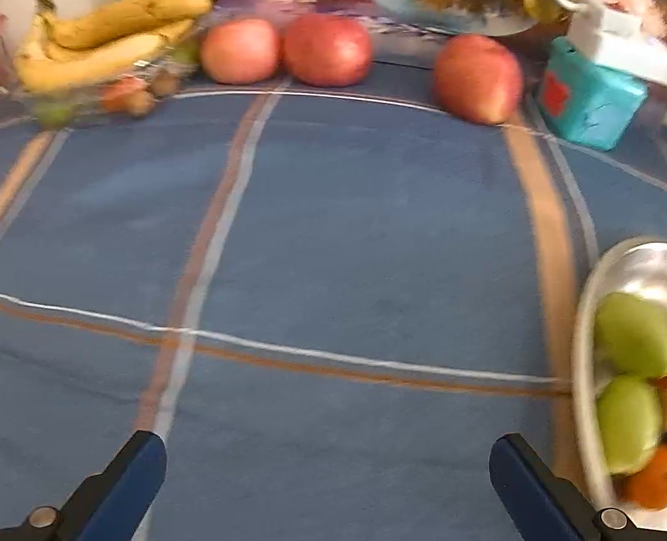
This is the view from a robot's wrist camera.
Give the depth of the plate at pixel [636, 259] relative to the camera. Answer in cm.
19.5 centimeters
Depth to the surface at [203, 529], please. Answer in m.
0.134 meters
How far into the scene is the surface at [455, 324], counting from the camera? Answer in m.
0.193 meters
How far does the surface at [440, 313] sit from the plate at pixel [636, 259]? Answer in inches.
5.6 inches
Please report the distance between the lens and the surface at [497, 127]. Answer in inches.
11.5 inches
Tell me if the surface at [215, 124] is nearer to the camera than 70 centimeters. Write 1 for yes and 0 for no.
1
